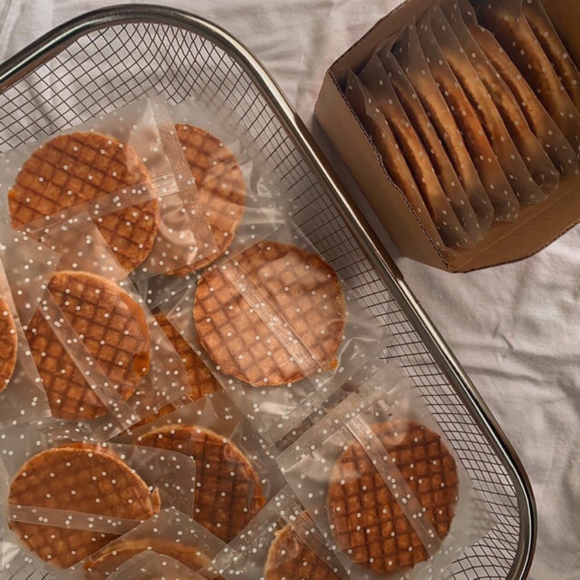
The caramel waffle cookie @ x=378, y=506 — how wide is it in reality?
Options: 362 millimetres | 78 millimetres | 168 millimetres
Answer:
78 millimetres
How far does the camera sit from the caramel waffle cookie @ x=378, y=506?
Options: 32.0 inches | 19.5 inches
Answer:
19.5 inches
